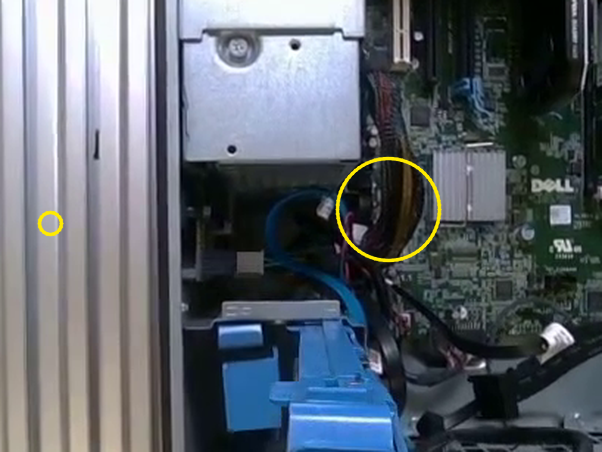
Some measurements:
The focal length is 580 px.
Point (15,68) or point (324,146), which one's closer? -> Between point (324,146) and point (15,68), the one closer to the camera is point (324,146).
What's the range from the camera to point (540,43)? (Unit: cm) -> From the viewpoint of this photo, point (540,43) is 32.0 cm away.
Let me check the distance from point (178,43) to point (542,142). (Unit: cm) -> In the real scene, point (178,43) and point (542,142) are separated by 24.4 cm, point to point.
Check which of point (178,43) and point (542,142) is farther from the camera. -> Of point (178,43) and point (542,142), the camera is farther from point (542,142).
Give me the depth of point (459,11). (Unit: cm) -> The z-distance from the camera to point (459,11) is 36.3 cm.
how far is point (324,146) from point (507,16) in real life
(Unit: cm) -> Between point (507,16) and point (324,146), the distance is 21.6 cm.
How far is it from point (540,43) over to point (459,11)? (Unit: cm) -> The segment joining point (540,43) and point (459,11) has a length of 6.2 cm.
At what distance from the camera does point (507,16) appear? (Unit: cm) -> The distance from the camera to point (507,16) is 36.5 cm.
